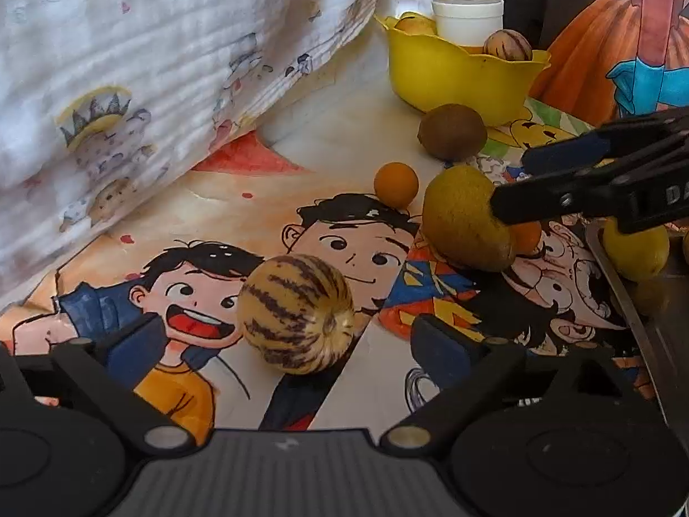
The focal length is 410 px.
If a waterline drawn on the image rose steadily from its bottom edge, which of the striped melon located at (296,312) or the mango located at (465,226) would it reach first? Answer: the striped melon
If the striped melon located at (296,312) and the mango located at (465,226) swapped places, would the striped melon located at (296,312) end up closer to the camera than it is now? Answer: no
Would pushing the lemon located at (635,248) to the left, as seen from the camera, move it toward the mango located at (465,226)? Answer: yes
Seen from the camera, does reaching the mango located at (465,226) from its left put the hand between the lemon located at (635,248) and the mango located at (465,226)? Answer: no
Where, left or right, would the printed white cloth located at (89,25) be in a top-bottom flipped copy of the picture? Answer: left
If you stood in front of the camera looking at it, would the printed white cloth located at (89,25) be on your right? Answer: yes
